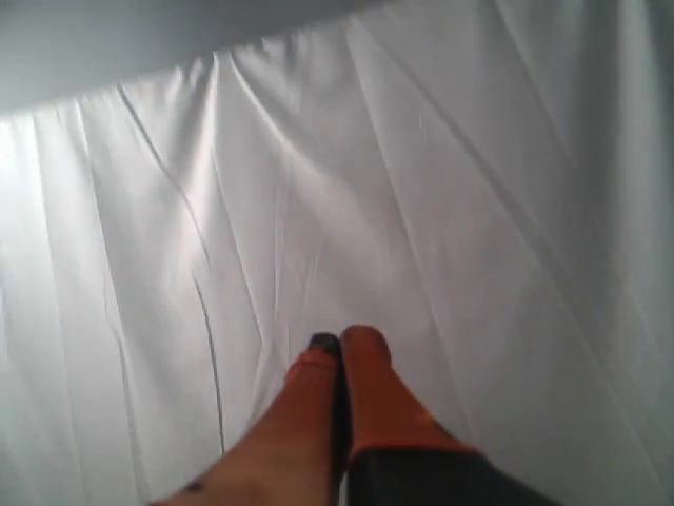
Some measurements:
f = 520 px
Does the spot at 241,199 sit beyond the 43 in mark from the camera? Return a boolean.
false

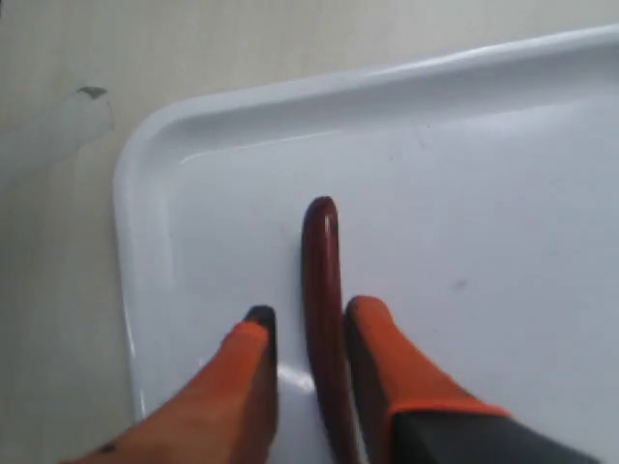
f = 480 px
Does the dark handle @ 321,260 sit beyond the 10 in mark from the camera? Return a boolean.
false

